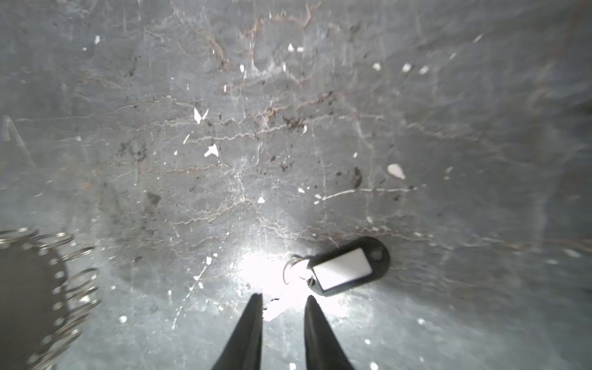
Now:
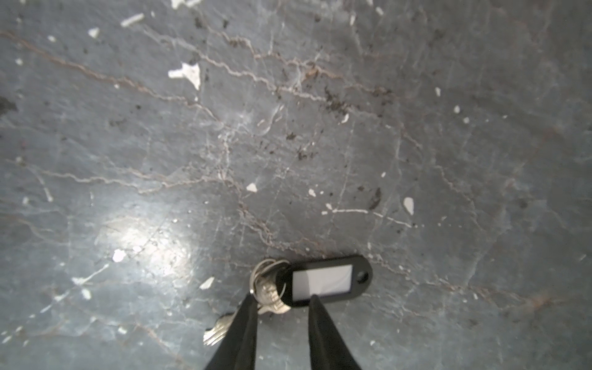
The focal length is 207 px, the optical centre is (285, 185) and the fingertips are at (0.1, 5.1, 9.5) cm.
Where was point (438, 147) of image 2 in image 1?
[402, 108]
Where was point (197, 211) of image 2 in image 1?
[236, 224]
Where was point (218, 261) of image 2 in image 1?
[257, 255]
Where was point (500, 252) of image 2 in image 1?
[585, 183]
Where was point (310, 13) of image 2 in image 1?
[258, 82]
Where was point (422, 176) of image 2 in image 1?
[398, 140]
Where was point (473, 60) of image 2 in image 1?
[401, 21]
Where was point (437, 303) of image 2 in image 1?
[499, 268]
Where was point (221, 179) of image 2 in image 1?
[243, 201]
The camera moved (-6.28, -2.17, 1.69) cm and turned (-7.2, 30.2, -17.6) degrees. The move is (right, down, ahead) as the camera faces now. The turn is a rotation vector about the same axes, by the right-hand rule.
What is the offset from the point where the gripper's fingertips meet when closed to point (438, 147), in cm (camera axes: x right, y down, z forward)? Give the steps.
Same point in image 1: (402, 108)
Lens distortion: small
Without the rotation = (402, 108) rotated by (7.2, -30.2, 17.6) degrees = (305, 111)
Disparity in x = 305 − 438 = -133 px
Pixels from centre = 305 − 285 = 20 px
Depth = (focal length × move right − pixels from centre × move ahead) / disparity = (207 × (-6.28) − 20 × 1.69) / (-133) = (-1299.96 − 33.8) / (-133) = -1333.76 / (-133) = 10.0 cm
Right of the camera = (x − centre x) × depth / focal length = (438 − 285) × 10.0 / 207 = 7.4 cm
Down from the camera = (y − centre y) × depth / focal length = (147 − 185) × 10.0 / 207 = -1.8 cm
Offset = (right, down, depth) − fingertips = (7.4, -1.8, 10.0) − (0.1, 5.1, 9.5) = (7.3, -6.9, 0.5) cm
If I closed now, would that point be between the fingertips? no
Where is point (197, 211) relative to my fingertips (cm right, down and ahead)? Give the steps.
Same point in image 1: (236, 224)
Lens distortion: small
Without the rotation = (236, 224) rotated by (7.2, -30.2, 17.6) degrees = (82, 163)
Disparity in x = 82 − 197 = -115 px
Pixels from centre = 82 − 285 = -203 px
Depth = (focal length × move right − pixels from centre × move ahead) / disparity = (207 × (-6.28) − (-203) × 1.69) / (-115) = (-1299.96 − (-343.07)) / (-115) = -956.89 / (-115) = 8.3 cm
Right of the camera = (x − centre x) × depth / focal length = (197 − 285) × 8.3 / 207 = -3.5 cm
Down from the camera = (y − centre y) × depth / focal length = (211 − 185) × 8.3 / 207 = 1.0 cm
Offset = (right, down, depth) − fingertips = (-3.5, 1.0, 8.3) − (0.1, 5.1, 9.5) = (-3.6, -4.1, -1.2) cm
If I closed now, would that point be between the fingertips? no
